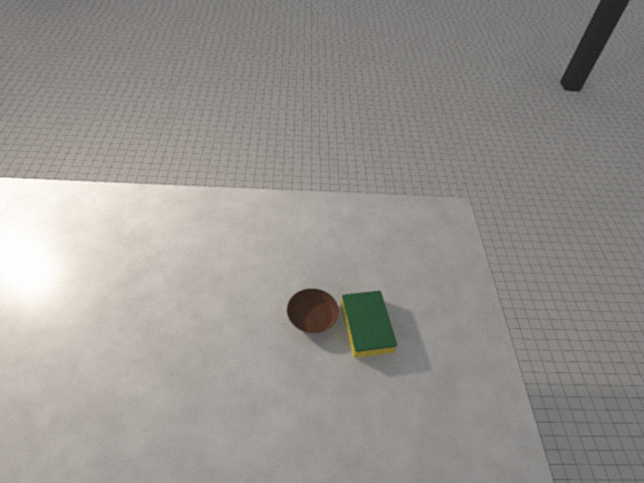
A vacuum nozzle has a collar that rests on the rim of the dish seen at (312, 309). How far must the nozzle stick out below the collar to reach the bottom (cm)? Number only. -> 1.9
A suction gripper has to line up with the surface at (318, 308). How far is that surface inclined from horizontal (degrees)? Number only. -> 0
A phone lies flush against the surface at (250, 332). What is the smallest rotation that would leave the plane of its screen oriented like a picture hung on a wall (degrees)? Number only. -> 90
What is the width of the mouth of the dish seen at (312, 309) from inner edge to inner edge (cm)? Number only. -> 9.1
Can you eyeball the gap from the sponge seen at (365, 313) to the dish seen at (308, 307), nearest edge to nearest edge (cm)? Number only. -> 1.0
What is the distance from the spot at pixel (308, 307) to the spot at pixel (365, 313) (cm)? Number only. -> 10.6
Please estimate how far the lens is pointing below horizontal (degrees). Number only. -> 50
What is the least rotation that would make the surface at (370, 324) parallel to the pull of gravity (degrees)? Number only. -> 90
